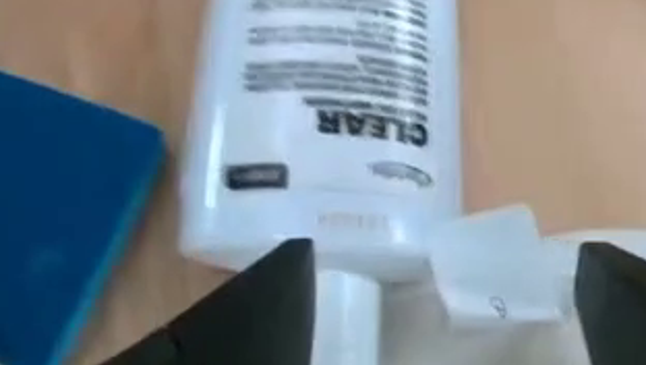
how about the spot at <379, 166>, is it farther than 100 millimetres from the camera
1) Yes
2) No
1)
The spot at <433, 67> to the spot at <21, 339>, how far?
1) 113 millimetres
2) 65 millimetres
1)
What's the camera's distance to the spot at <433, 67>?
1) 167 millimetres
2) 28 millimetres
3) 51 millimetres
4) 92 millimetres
1)
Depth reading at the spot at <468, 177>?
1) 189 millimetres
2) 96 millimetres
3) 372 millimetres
1)
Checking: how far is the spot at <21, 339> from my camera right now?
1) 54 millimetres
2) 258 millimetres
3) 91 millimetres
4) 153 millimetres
4)
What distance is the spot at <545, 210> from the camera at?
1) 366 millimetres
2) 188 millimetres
2)
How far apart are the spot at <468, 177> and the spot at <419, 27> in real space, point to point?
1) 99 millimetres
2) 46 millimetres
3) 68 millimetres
2)
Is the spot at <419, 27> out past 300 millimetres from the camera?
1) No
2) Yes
1)
